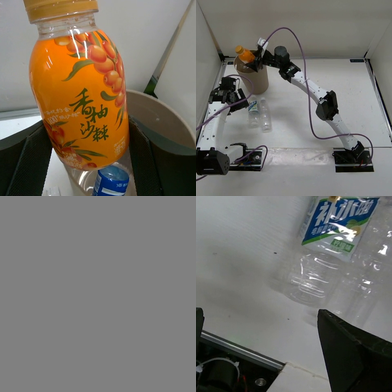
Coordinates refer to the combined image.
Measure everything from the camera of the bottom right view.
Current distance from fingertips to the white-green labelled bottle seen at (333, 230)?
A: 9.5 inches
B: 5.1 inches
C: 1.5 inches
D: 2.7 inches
B
